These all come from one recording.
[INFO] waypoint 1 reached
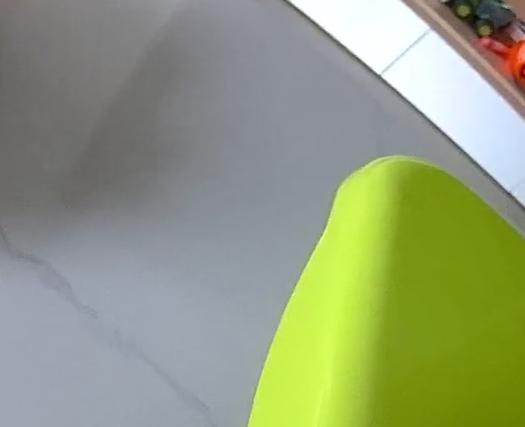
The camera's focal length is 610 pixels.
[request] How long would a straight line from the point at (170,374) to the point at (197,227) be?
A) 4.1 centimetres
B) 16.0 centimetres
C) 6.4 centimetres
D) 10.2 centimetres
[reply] D) 10.2 centimetres
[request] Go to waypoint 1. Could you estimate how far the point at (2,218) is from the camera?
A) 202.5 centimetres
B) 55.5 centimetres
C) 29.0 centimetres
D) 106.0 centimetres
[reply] C) 29.0 centimetres
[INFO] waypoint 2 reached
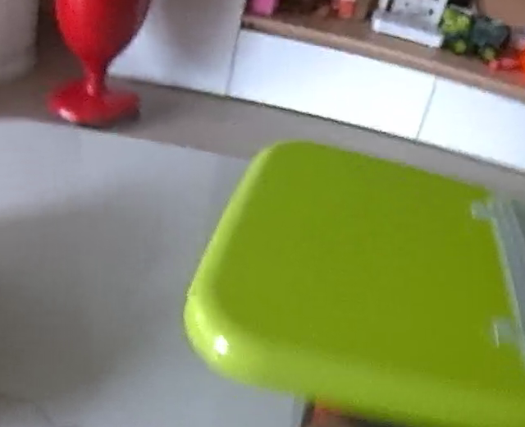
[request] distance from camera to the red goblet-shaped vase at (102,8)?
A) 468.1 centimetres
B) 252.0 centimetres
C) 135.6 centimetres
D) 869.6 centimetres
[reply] C) 135.6 centimetres
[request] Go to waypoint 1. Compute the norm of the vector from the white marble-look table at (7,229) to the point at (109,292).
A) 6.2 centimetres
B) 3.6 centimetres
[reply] A) 6.2 centimetres
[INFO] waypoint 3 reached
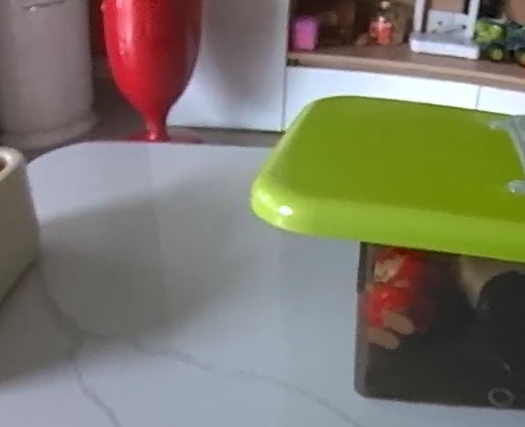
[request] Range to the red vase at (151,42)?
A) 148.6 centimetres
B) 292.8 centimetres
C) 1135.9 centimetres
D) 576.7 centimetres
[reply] A) 148.6 centimetres
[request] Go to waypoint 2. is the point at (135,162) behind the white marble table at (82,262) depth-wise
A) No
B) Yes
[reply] B) Yes
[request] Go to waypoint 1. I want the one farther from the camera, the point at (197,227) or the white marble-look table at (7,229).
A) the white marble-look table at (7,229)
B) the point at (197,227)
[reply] B) the point at (197,227)
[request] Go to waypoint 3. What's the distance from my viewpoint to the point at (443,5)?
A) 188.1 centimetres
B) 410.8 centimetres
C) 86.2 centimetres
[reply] A) 188.1 centimetres
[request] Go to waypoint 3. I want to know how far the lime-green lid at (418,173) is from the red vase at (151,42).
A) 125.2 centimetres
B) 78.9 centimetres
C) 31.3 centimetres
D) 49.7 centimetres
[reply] A) 125.2 centimetres
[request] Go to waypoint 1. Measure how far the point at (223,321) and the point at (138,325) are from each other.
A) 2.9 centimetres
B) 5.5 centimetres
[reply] B) 5.5 centimetres
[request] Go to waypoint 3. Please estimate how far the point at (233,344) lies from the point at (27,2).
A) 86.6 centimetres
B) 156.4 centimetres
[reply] B) 156.4 centimetres
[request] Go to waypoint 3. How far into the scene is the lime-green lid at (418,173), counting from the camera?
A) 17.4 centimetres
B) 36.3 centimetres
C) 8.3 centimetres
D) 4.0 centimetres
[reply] B) 36.3 centimetres
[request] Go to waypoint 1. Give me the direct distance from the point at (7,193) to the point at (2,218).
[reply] 1.5 centimetres.
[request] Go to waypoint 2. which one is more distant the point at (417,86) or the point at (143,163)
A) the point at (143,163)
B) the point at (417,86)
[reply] B) the point at (417,86)
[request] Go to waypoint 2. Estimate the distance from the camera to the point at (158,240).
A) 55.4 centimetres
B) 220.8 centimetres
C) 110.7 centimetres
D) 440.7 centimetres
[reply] A) 55.4 centimetres
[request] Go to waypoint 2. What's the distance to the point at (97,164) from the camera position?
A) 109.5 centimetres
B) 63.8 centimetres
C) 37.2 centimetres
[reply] B) 63.8 centimetres
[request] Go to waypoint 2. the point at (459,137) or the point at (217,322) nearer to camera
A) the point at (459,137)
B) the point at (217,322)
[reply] B) the point at (217,322)
